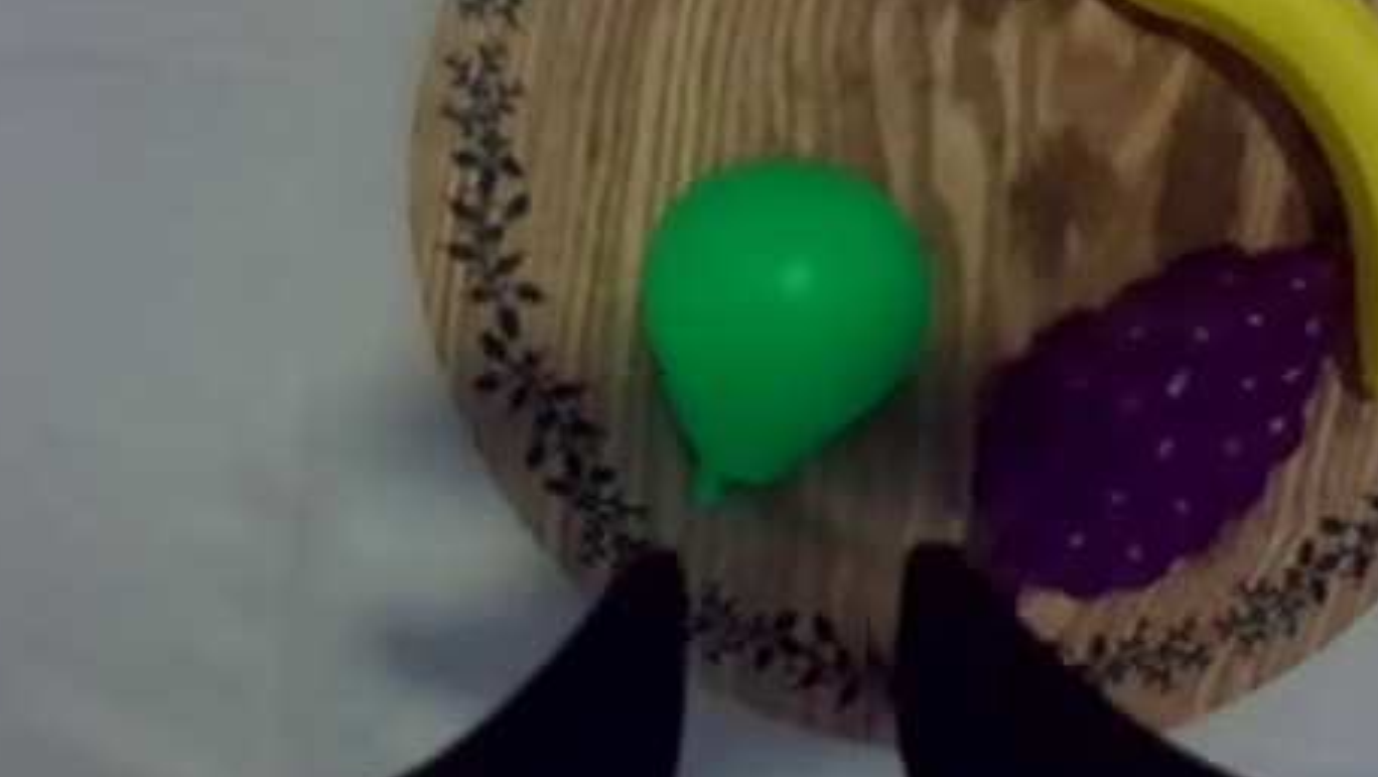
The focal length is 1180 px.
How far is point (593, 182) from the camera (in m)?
0.32
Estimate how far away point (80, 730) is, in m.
0.37
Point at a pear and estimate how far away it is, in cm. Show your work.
Location: (787, 340)
Opposite edges: (653, 360), (926, 260)
Span in pixels = sqrt((926 - 653)**2 + (360 - 260)**2) = 291 px
Actual span ~ 6.9 cm
Depth = focal length * actual span / span in pixels = 1180 * 6.9 / 291 = 28.0 cm
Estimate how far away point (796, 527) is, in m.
0.33
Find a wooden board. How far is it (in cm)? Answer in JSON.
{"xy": [663, 65], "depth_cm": 31.6}
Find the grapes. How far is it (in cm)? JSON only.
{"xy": [1167, 415], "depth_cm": 27.0}
